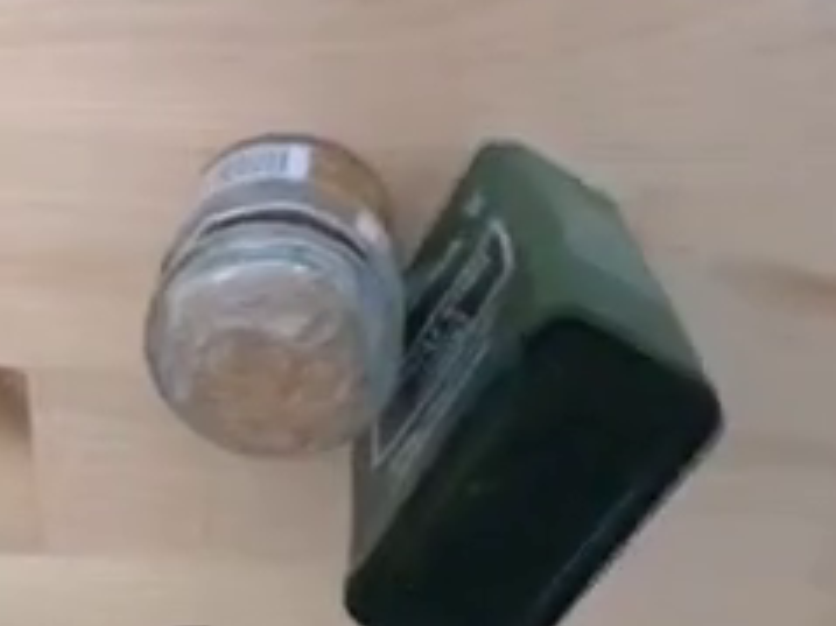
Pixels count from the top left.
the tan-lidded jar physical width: 3.7 cm.
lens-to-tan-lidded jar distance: 16.5 cm.
